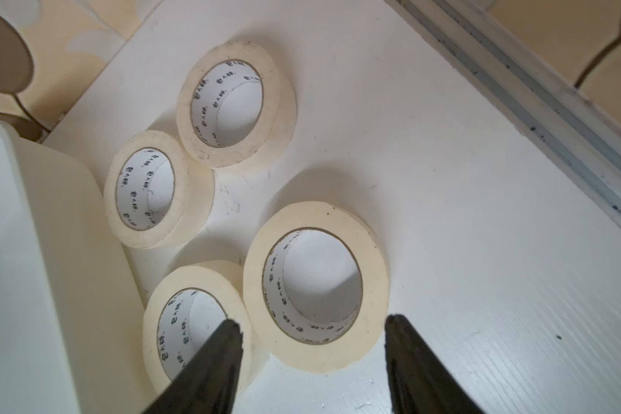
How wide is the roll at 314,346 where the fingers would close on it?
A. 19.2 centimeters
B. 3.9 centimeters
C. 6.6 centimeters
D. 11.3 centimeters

D.

